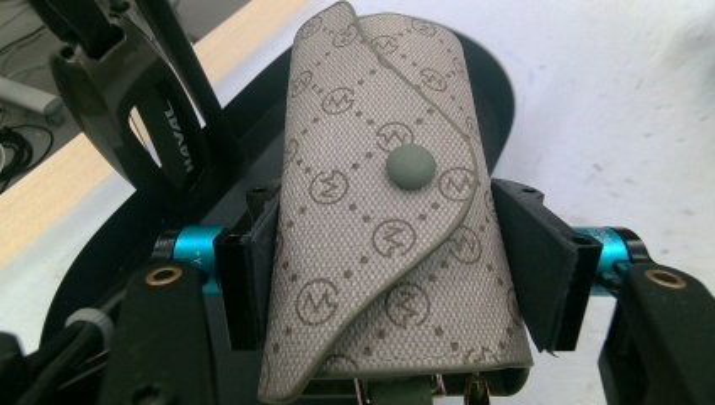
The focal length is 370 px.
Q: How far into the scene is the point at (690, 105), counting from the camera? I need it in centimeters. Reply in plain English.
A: In this image, the depth of the point at (690, 105) is roughly 24.2 centimeters.
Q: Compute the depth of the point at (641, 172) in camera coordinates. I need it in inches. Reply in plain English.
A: Looking through the camera, the point at (641, 172) is about 8.6 inches away.
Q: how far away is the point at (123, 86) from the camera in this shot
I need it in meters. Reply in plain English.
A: The point at (123, 86) has a depth from the camera of 0.123 meters.
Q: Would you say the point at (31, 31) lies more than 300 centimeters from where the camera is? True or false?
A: False.
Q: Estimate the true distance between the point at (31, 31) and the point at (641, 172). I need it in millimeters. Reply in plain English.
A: Measured in 3D, the distance from the point at (31, 31) to the point at (641, 172) is 1912 millimeters.
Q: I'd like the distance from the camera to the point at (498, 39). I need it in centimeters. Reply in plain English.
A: The estimated depth of the point at (498, 39) from the camera is 28.4 centimeters.
